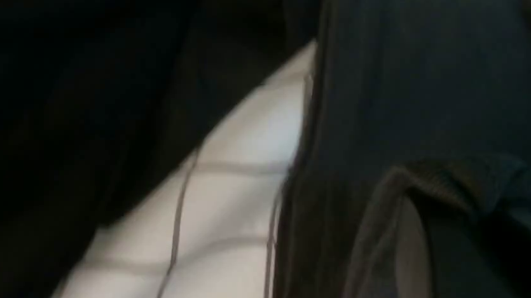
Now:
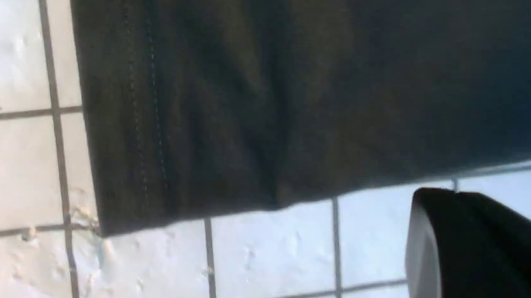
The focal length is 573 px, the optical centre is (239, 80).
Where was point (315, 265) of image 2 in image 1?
out of view
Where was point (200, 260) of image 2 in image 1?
out of view
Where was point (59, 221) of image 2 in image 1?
out of view
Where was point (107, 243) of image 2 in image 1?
out of view
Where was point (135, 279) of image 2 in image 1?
out of view
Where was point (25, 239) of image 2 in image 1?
out of view
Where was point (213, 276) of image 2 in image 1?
out of view
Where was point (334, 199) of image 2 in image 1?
out of view
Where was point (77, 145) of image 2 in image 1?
out of view
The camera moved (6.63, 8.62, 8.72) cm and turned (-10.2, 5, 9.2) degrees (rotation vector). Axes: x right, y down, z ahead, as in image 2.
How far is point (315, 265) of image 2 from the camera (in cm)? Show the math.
Same point in image 1: out of view, so can't triangulate
Estimated depth ~ 21.6 cm
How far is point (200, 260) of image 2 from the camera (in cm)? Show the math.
Same point in image 1: out of view, so can't triangulate
Estimated depth ~ 20.8 cm
